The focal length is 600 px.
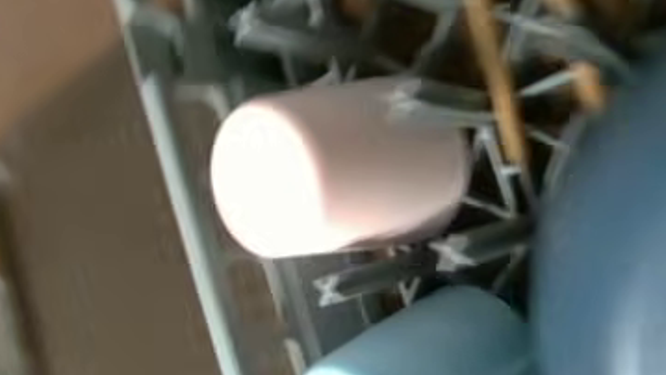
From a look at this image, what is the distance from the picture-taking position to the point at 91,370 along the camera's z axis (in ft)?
1.568

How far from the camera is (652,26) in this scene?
8.63 inches

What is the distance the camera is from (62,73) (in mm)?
475

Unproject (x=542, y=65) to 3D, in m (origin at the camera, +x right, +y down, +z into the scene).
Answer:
(0.087, -0.050, 0.247)

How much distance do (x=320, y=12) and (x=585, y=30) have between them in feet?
0.434

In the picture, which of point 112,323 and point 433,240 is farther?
point 112,323

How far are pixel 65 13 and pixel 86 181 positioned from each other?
0.122m

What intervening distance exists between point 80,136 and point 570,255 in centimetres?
39.2

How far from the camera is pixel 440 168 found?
23.9 centimetres

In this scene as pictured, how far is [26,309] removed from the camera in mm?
525

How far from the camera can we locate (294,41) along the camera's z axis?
0.803 feet

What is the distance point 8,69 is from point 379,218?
1.383ft

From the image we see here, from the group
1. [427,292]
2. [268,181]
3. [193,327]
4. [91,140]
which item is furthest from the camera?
[91,140]

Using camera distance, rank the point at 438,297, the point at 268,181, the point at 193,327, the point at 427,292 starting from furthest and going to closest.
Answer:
the point at 193,327 → the point at 427,292 → the point at 438,297 → the point at 268,181

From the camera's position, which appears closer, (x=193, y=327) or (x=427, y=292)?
(x=427, y=292)

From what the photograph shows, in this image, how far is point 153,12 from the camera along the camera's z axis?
0.269 m

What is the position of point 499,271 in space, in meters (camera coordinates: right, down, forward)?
(0.074, 0.038, 0.260)

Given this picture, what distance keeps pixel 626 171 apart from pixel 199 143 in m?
0.174

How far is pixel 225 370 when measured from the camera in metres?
0.240

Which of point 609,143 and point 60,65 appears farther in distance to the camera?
point 60,65

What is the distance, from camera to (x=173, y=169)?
0.823ft

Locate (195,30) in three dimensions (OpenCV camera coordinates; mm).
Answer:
(-60, -69, 282)

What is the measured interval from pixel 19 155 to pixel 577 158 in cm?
47.3
